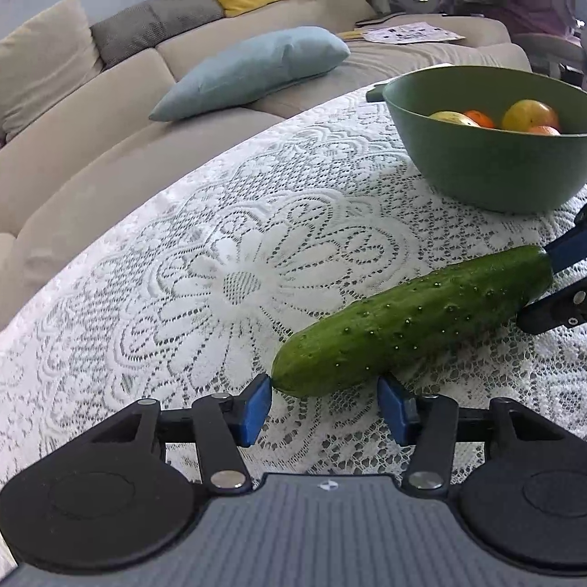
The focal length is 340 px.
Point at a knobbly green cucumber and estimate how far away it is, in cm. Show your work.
Position in the image: (412, 316)
Edge pixels: (397, 286), (424, 356)
Span in pixels = √((424 − 397)² + (356 − 286)²) = 75 px
Physical span ≈ 3.5 cm
Distance from the camera = focal length × physical span / span in pixels = 340 × 3.5 / 75 = 15.9 cm
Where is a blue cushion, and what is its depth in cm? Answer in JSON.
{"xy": [254, 72], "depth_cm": 57.1}
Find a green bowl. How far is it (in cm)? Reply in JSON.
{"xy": [498, 176], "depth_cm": 18.5}
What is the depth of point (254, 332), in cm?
21.0
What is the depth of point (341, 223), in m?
0.263
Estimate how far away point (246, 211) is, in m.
0.312
